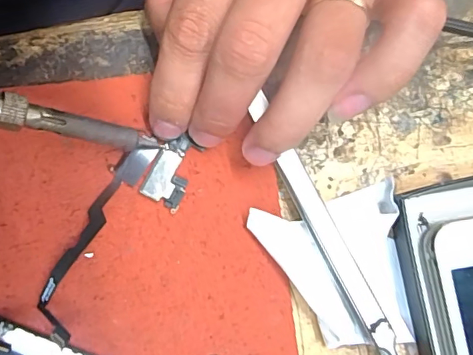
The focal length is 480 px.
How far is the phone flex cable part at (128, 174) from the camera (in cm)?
18.7
